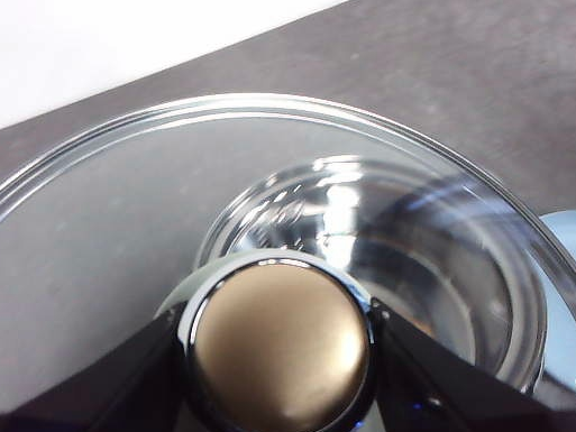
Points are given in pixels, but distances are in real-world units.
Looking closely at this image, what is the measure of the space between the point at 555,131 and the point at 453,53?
0.19m

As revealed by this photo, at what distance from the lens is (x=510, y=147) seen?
2.023 ft

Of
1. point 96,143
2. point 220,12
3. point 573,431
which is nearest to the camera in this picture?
point 573,431

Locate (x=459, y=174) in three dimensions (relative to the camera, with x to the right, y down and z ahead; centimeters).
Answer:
(6.4, -1.6, 19.3)

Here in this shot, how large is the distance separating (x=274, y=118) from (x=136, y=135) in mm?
53

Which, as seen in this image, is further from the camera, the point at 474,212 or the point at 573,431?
the point at 474,212

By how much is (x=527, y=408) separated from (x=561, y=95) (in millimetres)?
692

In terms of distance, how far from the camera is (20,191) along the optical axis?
6.91 inches

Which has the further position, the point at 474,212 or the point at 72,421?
the point at 474,212

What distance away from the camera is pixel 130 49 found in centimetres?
72.1

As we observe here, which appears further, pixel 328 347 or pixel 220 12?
pixel 220 12

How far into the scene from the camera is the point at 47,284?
0.22m

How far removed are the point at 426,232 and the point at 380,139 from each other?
40 mm

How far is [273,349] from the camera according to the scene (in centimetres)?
10.6

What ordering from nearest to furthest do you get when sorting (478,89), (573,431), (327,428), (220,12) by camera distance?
(573,431)
(327,428)
(478,89)
(220,12)

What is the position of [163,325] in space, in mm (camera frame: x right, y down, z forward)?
(-28, 25, 114)

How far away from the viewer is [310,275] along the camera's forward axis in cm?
11.5

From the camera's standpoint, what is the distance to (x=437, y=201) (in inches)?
7.60

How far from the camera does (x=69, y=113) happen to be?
71.6cm

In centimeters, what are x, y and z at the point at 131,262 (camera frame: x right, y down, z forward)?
(-6.5, 1.9, 21.2)

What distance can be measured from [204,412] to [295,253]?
0.04 meters

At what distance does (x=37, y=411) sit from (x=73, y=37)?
68.6 cm

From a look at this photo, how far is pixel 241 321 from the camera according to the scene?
0.11m
